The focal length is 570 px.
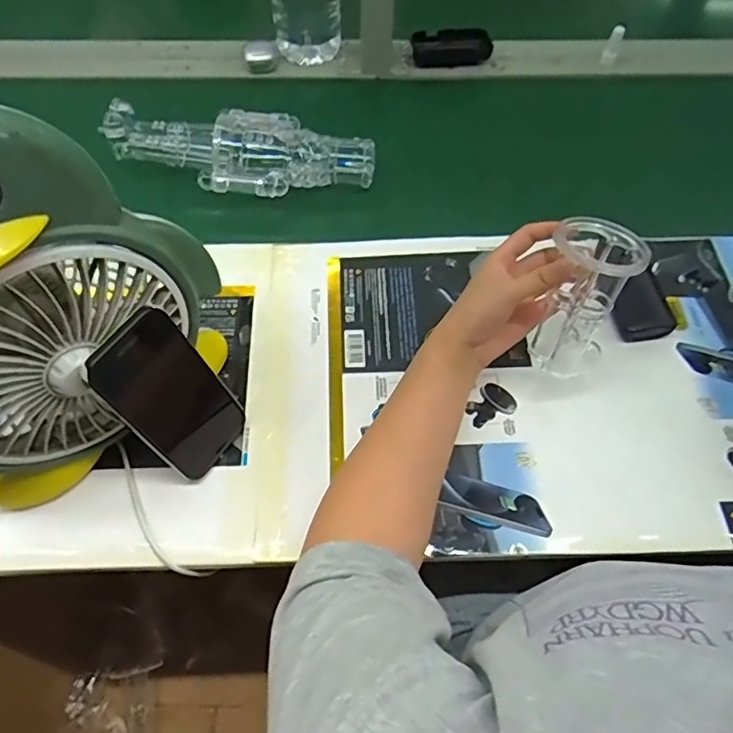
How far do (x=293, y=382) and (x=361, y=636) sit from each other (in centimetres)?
28.7

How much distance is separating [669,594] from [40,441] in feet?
1.44

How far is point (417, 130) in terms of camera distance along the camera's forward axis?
0.86 metres

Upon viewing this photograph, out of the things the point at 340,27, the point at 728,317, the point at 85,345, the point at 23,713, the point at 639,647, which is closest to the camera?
the point at 639,647

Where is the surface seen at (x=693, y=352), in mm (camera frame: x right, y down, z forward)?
(318, -14, 557)

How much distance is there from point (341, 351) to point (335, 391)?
0.04m

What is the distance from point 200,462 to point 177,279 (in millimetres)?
166

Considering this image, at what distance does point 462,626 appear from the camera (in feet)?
1.74

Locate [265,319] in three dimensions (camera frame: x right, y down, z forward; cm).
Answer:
(-10.3, -4.7, 58.4)

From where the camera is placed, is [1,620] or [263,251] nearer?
[263,251]

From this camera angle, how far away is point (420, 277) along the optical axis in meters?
0.60

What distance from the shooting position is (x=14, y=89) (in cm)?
79.7

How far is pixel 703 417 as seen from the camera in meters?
0.53

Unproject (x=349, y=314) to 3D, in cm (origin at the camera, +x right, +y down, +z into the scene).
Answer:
(-1.7, -5.3, 58.5)

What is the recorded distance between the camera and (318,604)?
0.36 m

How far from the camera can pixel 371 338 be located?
0.57 metres

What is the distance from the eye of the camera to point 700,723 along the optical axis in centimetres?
21.2

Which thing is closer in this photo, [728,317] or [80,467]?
[80,467]

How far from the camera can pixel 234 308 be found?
589mm

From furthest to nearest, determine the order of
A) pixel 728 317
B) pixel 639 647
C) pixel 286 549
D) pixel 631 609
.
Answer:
1. pixel 728 317
2. pixel 286 549
3. pixel 631 609
4. pixel 639 647

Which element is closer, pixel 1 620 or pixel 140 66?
pixel 1 620

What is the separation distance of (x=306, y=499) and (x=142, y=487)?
14.1 cm

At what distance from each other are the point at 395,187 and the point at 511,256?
1.747 ft
